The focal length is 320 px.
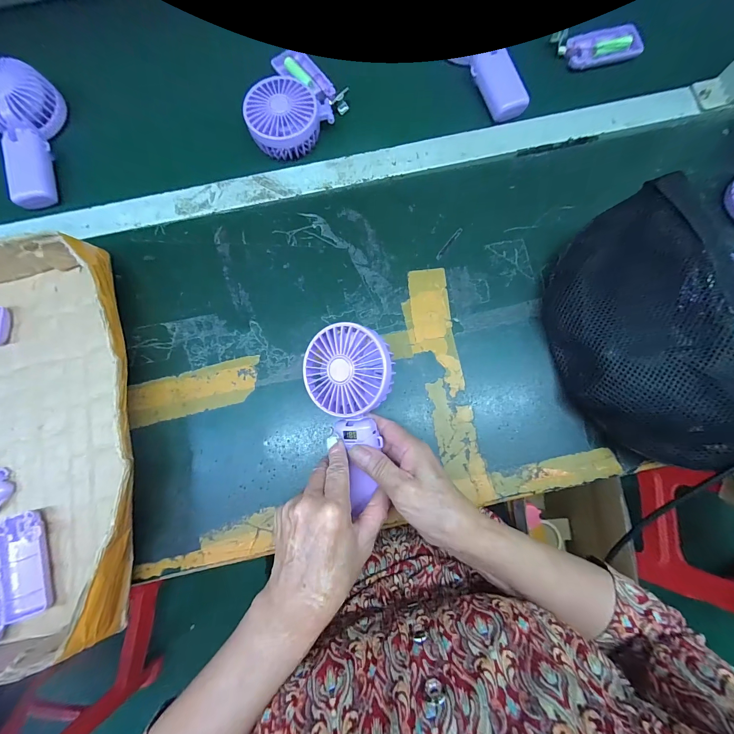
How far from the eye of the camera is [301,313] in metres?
0.38

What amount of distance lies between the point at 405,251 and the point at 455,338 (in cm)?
12.3

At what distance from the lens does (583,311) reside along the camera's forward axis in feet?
1.07

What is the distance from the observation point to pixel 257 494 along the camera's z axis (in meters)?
0.34

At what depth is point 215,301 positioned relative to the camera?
1.246ft

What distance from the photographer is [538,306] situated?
371 mm

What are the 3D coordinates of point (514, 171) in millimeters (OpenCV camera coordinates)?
(189, -251, 410)

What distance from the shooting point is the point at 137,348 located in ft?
1.21

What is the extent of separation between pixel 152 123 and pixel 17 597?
0.76 m

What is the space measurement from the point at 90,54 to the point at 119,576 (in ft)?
2.66

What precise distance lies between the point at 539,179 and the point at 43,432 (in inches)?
25.89

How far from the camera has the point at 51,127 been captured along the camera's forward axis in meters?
0.42

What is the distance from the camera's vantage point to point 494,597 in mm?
255

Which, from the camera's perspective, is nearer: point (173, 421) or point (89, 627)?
point (89, 627)

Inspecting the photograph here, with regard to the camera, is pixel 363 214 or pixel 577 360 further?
pixel 363 214

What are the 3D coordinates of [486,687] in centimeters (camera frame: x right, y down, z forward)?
(7.3, 19.5, 19.5)

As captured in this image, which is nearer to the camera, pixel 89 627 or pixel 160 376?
pixel 89 627

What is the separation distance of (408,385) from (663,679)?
0.28 meters

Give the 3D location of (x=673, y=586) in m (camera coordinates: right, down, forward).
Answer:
(0.800, 0.572, 0.836)

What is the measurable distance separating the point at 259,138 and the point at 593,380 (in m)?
0.46

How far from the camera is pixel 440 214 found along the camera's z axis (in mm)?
398

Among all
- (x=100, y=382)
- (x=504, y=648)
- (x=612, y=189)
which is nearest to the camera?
(x=504, y=648)

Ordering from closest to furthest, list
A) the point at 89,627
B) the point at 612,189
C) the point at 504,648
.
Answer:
the point at 504,648 < the point at 89,627 < the point at 612,189
